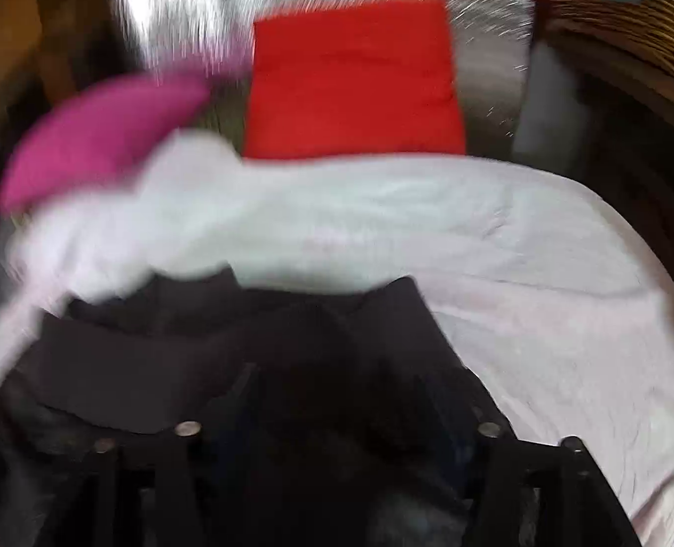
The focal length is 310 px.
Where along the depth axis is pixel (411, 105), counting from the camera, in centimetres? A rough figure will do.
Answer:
46 centimetres
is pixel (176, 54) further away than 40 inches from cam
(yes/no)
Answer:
no
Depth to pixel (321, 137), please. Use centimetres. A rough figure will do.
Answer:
47 centimetres
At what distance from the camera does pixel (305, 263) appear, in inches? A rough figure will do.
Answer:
11 inches
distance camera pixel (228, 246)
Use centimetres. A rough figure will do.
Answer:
30 centimetres
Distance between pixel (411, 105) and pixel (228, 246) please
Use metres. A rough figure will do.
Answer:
0.39 metres
